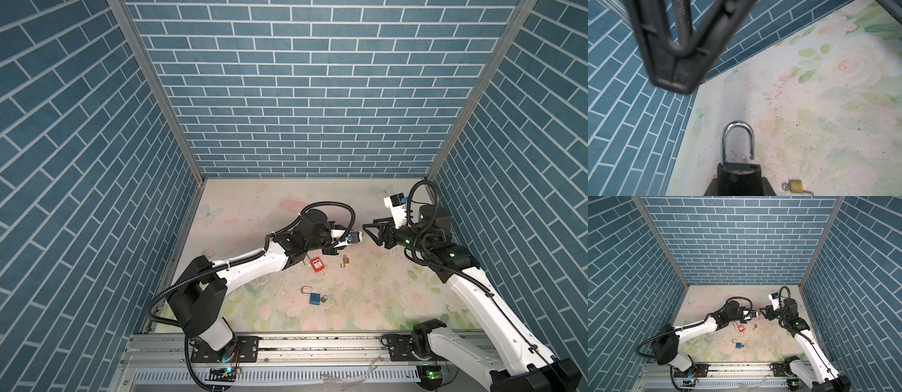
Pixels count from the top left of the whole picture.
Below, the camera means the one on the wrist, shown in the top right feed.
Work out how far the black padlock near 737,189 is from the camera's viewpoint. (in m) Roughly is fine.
0.08 metres
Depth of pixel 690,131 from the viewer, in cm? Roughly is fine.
52 centimetres
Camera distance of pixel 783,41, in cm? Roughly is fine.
49 centimetres
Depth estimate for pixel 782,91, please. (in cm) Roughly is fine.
36 centimetres
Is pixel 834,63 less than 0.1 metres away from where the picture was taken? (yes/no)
no
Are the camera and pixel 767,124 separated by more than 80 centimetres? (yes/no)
no
